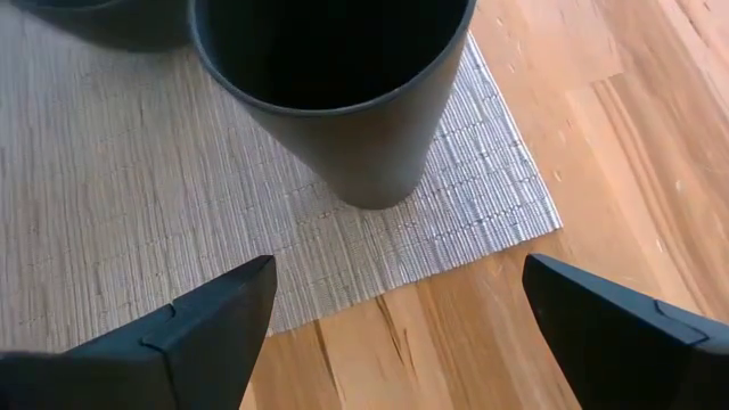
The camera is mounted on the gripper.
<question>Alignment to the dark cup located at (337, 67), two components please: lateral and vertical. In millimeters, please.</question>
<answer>left 27, up 56</answer>
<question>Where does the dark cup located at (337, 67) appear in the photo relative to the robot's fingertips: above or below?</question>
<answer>above</answer>
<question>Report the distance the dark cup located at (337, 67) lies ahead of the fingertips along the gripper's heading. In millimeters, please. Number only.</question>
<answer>89</answer>
